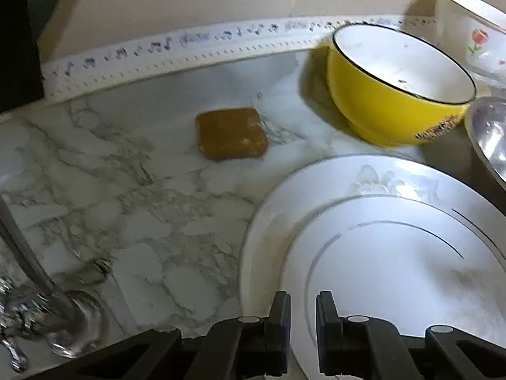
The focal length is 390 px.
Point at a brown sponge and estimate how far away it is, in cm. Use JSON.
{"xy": [234, 134], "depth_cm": 27.8}
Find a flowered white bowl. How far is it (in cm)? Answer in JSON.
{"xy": [482, 31], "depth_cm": 29.4}
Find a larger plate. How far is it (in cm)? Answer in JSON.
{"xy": [307, 185], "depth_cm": 23.2}
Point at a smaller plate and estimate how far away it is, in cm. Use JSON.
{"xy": [410, 277], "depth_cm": 22.1}
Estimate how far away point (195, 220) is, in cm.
23.8
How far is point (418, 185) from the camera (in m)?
0.262
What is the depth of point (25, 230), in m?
0.200
